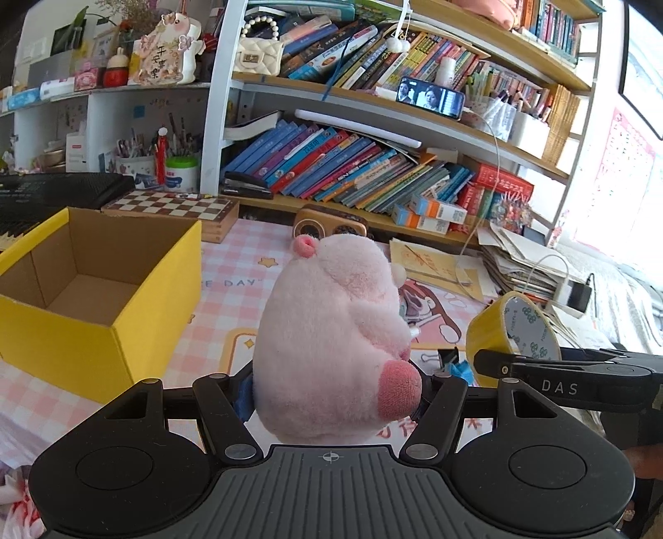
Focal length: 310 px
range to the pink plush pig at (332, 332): 10.4 cm
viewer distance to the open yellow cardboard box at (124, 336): 19.7 cm
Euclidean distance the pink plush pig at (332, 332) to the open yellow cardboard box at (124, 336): 18.6 cm
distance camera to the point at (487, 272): 71.6 cm
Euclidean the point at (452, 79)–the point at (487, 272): 48.6 cm
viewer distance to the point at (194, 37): 44.5 cm
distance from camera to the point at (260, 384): 10.5 cm
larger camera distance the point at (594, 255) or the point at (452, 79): the point at (594, 255)
